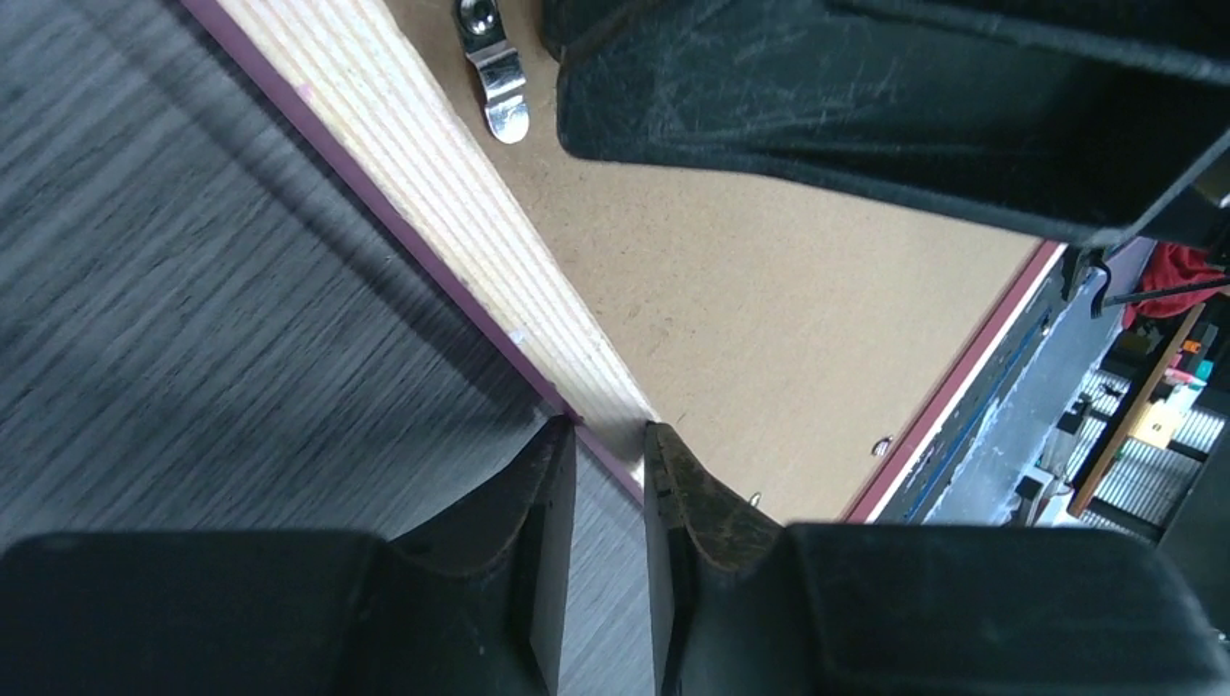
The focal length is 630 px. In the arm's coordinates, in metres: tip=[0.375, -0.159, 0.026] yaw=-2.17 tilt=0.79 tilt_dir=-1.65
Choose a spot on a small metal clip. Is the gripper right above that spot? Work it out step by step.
Small metal clip: at (493, 57)
Where the gripper would land: (604, 427)
Gap right in the picture ≈ -0.022 m
Gap up in the picture ≈ 0.082 m
Picture right, in the arm's axes = (cos(yaw), sin(yaw)) = (cos(-2.17), sin(-2.17)) = (-0.564, -0.826)
Picture up, in the arm's axes = (-sin(yaw), cos(yaw)) = (0.826, -0.564)
Move = gap right × picture right + gap up × picture up = -0.022 × (-0.564, -0.826) + 0.082 × (0.826, -0.564) = (0.080, -0.028) m
New position = tip + move = (0.375, -0.159) + (0.080, -0.028) = (0.455, -0.187) m
Distance to move = √(0.080² + (-0.028)²) = 0.085 m
Lined up (within 0.02 m)? 0.085 ≥ 0.02, so no
